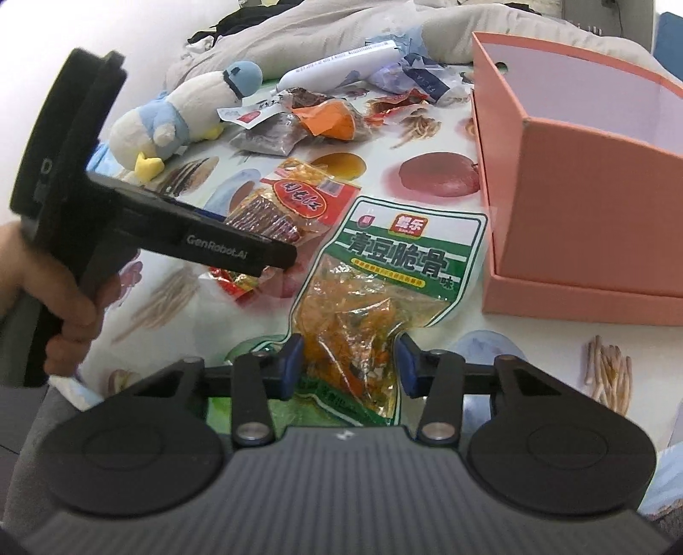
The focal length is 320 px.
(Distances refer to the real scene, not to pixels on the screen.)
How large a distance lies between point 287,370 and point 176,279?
19.7 centimetres

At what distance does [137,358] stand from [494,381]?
0.23m

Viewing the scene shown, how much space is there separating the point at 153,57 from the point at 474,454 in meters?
2.04

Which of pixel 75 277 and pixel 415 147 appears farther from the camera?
pixel 415 147

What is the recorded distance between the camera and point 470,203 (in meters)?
0.26

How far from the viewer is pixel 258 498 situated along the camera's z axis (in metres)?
0.04

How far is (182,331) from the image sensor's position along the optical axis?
20.6 cm

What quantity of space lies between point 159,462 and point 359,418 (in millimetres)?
96

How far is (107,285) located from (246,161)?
28.1cm

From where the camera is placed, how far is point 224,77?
0.41 m

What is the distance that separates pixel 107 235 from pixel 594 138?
20.6 cm

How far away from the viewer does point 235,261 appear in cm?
15.9

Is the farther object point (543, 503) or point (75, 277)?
point (75, 277)

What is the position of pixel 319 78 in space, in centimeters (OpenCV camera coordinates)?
(-4.5, -31.3, 46.4)

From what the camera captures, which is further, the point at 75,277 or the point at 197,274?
the point at 197,274

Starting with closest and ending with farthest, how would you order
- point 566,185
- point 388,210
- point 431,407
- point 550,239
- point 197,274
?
point 431,407, point 566,185, point 550,239, point 388,210, point 197,274

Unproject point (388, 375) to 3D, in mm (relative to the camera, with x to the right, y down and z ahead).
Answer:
(19, 49, 133)

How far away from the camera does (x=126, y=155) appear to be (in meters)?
0.36

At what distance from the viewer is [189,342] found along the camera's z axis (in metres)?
0.20

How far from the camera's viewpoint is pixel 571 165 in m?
0.10

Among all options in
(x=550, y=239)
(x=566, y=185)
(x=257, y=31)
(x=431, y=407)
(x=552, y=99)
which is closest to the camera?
(x=431, y=407)

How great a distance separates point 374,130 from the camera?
372 mm

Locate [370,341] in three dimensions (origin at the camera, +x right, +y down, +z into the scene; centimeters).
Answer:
(1.1, 3.5, 14.3)
